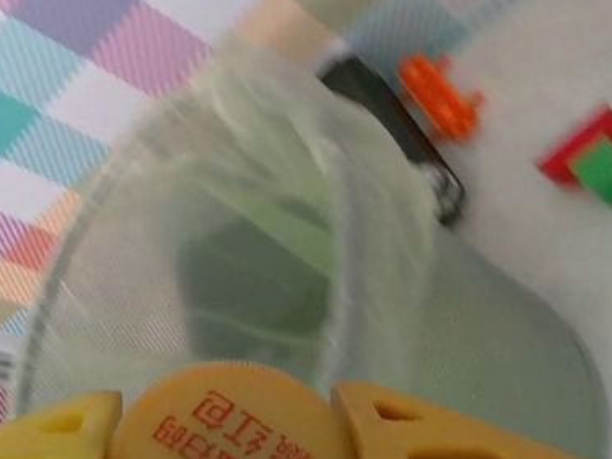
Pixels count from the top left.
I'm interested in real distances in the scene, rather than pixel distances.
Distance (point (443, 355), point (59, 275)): 25.0 cm.
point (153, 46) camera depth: 60.0 cm.
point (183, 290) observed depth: 46.3 cm.
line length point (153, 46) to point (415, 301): 44.1 cm.
